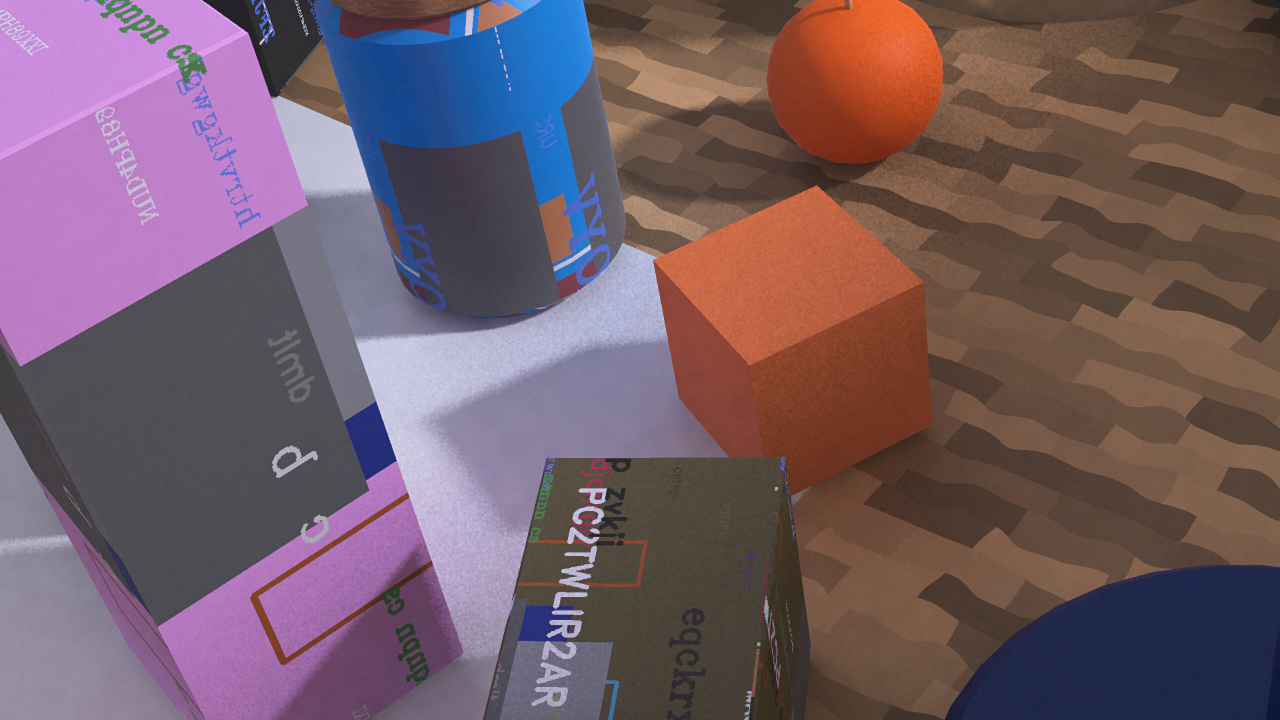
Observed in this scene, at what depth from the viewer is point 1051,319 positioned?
54.8 centimetres

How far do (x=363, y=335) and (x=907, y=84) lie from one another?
0.650 feet

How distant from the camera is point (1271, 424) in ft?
1.65

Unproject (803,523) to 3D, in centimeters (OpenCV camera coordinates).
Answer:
(4.6, 4.6, 50.1)

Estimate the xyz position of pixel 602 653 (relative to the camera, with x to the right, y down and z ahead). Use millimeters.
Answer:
(-8, 63, 383)

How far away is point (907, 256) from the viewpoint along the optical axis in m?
0.58

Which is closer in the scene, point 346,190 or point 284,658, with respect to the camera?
point 284,658

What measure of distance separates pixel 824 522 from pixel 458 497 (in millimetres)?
109

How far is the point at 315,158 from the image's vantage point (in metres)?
0.67

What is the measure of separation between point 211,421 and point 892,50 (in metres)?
0.29

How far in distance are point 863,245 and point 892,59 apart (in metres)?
0.11

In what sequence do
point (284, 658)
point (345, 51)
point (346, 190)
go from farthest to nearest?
point (346, 190) → point (345, 51) → point (284, 658)

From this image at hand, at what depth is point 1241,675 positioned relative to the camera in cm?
42.1

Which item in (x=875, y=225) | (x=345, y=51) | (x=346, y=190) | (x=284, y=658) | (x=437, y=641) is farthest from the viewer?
(x=346, y=190)

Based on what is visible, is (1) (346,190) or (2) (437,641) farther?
(1) (346,190)

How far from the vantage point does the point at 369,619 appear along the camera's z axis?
0.45 meters

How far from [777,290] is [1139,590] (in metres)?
0.12

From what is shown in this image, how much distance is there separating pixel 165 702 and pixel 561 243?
0.609ft

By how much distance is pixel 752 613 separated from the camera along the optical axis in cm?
38.5

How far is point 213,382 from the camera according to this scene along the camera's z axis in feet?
1.26

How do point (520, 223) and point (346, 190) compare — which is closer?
point (520, 223)

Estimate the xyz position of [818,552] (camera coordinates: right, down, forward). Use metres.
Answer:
(0.050, 0.053, 0.493)

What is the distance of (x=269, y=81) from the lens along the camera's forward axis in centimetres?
70.1
